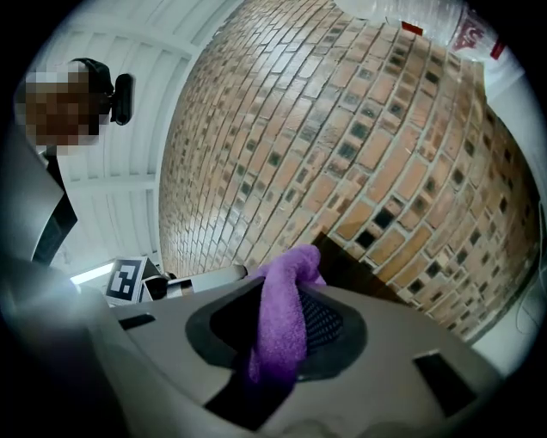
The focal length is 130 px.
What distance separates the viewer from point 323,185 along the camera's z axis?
0.343 metres

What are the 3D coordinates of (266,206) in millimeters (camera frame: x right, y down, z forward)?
(-26, -43, 455)

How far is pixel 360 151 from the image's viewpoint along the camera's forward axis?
10.80 inches

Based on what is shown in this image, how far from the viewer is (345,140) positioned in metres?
0.286

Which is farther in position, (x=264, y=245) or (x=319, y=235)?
(x=264, y=245)

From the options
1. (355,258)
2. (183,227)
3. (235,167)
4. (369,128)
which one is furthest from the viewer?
(183,227)

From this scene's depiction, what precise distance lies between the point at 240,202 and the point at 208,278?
1.308 ft

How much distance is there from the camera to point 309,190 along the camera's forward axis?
1.205 ft

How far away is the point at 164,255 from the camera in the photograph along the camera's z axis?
4.812ft

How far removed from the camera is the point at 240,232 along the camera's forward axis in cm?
54.9

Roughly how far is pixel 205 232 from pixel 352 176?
74.7 centimetres

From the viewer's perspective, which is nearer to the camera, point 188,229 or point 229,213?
point 229,213

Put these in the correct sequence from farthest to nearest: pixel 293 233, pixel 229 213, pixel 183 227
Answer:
1. pixel 183 227
2. pixel 229 213
3. pixel 293 233

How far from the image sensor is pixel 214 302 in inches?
2.53

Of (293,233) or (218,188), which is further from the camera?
(218,188)

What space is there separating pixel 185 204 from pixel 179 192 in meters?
0.129

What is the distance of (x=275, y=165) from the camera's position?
40.4 centimetres

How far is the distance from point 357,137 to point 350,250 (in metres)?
0.315

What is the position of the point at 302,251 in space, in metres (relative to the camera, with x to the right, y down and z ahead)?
(0.027, 0.031, 0.120)

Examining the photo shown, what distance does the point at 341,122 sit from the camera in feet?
0.913

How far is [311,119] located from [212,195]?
535 mm

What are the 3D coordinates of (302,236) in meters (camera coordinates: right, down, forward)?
(0.092, 0.055, 0.407)

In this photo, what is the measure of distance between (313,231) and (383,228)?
198mm
